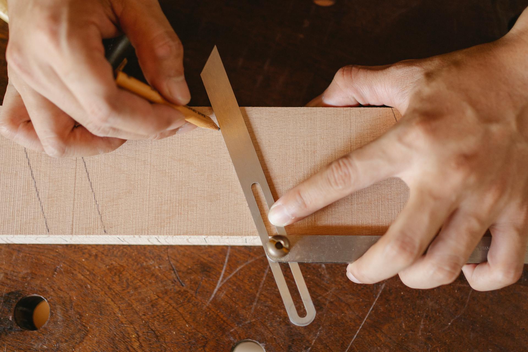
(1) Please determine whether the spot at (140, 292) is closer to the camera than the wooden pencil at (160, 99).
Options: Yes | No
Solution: No
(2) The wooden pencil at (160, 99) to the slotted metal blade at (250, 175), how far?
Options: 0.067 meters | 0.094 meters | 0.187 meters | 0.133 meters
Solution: 0.067 meters
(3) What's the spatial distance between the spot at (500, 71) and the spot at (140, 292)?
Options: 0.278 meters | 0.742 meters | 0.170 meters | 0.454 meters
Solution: 0.278 meters
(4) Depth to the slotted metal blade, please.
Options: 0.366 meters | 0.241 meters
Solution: 0.241 meters
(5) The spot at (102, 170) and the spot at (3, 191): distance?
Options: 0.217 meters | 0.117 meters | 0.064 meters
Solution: 0.064 meters
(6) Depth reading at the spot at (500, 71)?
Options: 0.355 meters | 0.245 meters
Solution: 0.245 meters
